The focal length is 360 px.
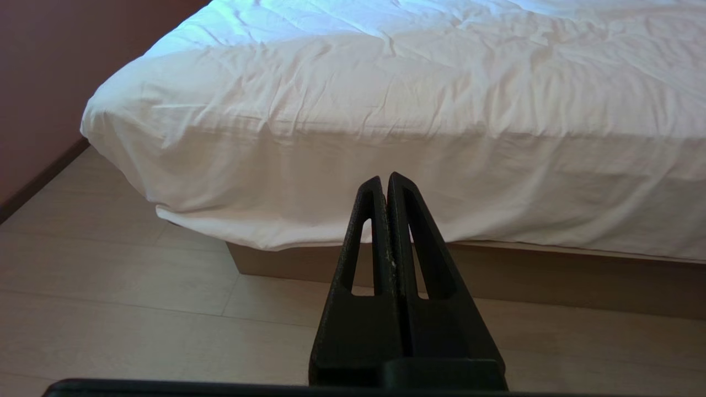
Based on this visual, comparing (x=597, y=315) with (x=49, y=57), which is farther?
(x=49, y=57)

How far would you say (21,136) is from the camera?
127.8 centimetres

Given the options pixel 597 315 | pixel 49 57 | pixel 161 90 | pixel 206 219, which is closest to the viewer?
pixel 161 90

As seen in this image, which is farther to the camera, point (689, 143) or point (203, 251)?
point (203, 251)

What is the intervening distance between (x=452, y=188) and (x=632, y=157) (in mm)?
260

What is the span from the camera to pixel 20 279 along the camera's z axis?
1068 mm

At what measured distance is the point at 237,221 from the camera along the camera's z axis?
0.722 meters

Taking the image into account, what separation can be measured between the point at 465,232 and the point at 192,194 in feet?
1.704

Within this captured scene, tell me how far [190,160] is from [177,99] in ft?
0.349

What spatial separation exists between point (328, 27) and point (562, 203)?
58.9cm

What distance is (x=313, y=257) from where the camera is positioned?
0.937 meters

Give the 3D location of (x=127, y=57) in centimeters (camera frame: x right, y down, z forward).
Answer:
(-105.3, -68.5, 169.4)

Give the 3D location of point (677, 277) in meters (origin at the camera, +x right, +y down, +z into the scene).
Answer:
(0.706, 0.162, 0.768)

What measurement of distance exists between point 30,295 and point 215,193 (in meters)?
0.791

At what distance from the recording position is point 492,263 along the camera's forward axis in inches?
32.81

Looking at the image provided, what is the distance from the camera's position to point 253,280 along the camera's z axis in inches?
40.11

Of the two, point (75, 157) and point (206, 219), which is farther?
point (75, 157)

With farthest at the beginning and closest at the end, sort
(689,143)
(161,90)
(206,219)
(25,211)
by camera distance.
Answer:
(25,211)
(206,219)
(161,90)
(689,143)

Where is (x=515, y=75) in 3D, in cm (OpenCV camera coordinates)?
(26.6, -20.5, 57.8)

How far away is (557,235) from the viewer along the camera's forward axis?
62.8 cm

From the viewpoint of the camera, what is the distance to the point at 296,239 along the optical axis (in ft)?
2.303

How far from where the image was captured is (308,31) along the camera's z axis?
30.48 inches

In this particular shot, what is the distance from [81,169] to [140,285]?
68.0cm
